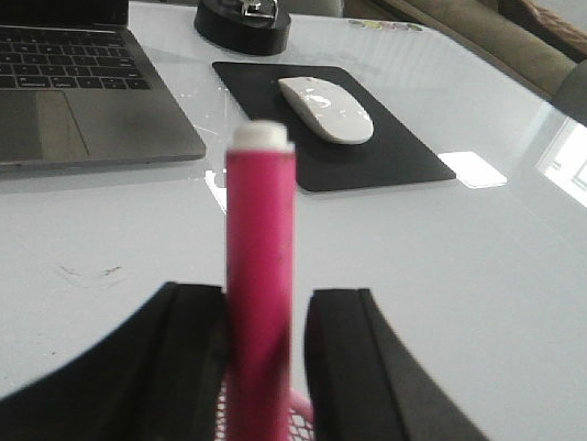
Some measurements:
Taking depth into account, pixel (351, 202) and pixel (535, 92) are 87.3cm apart.
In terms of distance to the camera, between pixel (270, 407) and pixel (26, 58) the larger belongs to pixel (26, 58).
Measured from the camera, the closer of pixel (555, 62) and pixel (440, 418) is pixel (440, 418).
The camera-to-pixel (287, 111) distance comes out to 48.9cm.
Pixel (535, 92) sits 111.6cm from the camera.
